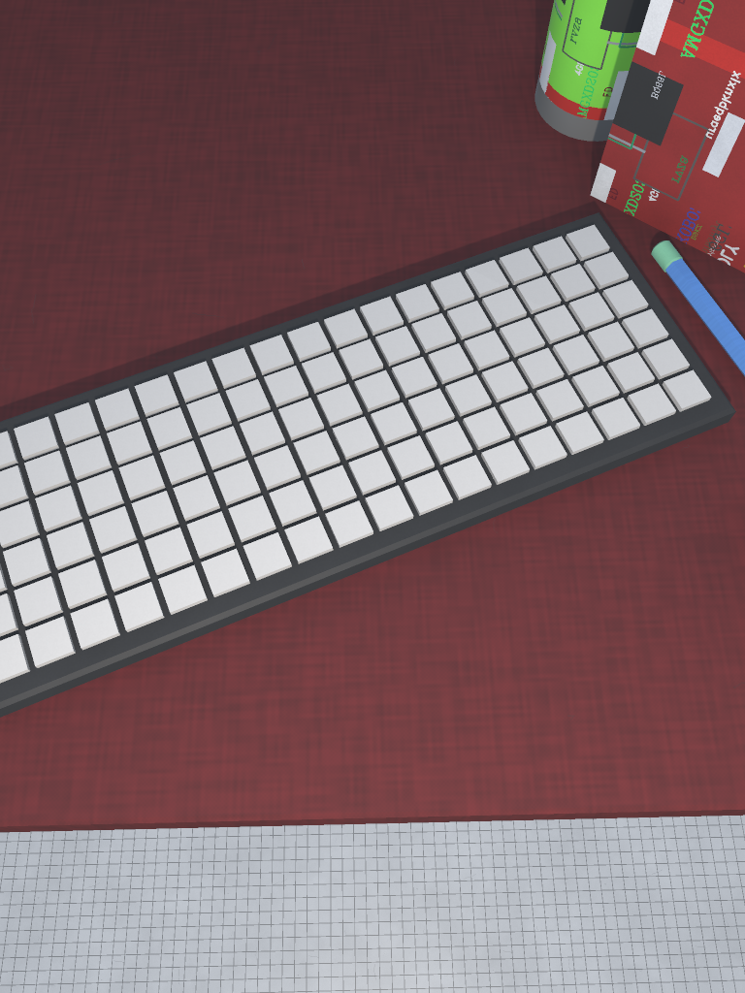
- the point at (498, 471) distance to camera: 40.4 cm
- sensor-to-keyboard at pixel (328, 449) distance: 40.9 cm
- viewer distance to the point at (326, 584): 39.6 cm
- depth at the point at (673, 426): 41.8 cm
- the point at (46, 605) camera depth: 37.7 cm
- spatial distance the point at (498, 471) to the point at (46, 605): 20.2 cm
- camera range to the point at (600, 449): 41.3 cm
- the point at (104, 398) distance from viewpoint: 41.9 cm
